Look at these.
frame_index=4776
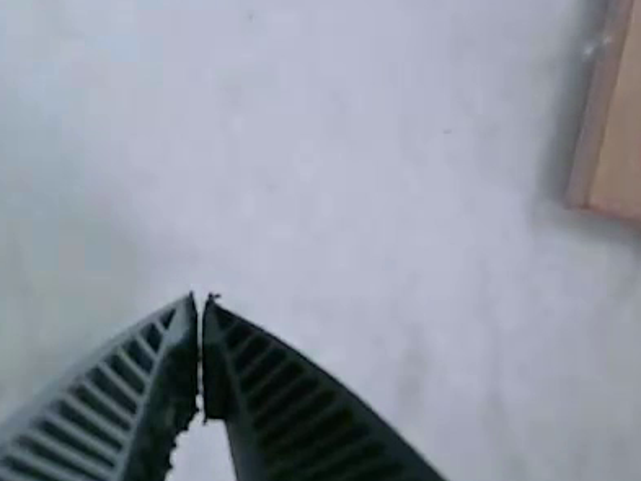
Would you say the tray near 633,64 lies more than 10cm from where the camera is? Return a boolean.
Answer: True
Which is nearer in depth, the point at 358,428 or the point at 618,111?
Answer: The point at 358,428
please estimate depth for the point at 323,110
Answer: About 14.4cm
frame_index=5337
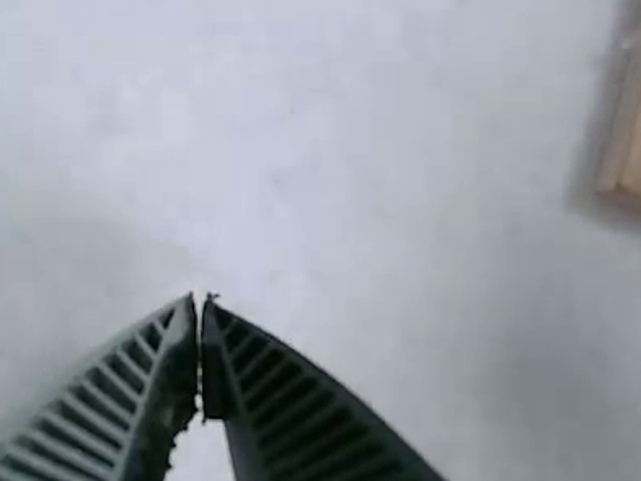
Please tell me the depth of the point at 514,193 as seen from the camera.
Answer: About 15.8cm
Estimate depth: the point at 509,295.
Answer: About 15.7cm
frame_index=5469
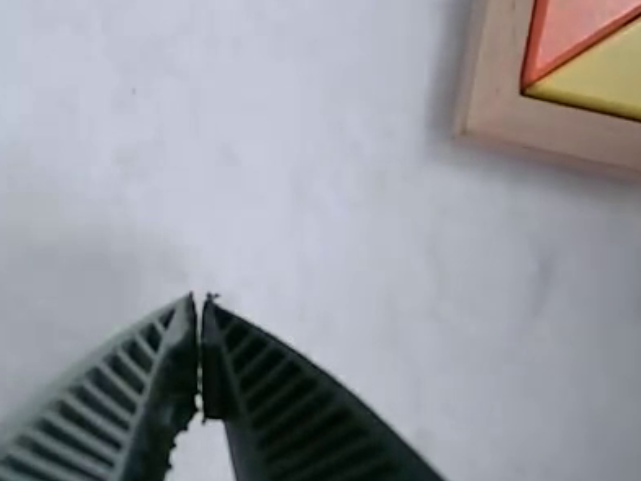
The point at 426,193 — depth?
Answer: About 15.4cm
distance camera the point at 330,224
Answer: About 15.1cm
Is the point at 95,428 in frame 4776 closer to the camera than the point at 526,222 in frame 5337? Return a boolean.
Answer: True
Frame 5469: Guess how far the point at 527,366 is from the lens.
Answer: About 15.6cm
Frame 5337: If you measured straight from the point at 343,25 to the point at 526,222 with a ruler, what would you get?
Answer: About 5.6cm
